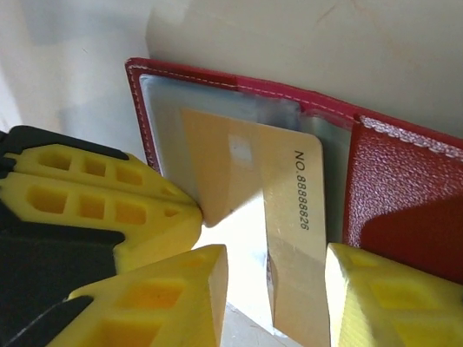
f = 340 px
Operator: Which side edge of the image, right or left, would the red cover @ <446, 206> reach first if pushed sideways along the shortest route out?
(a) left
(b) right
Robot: b
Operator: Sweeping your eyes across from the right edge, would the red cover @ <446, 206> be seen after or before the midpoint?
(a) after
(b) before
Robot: b
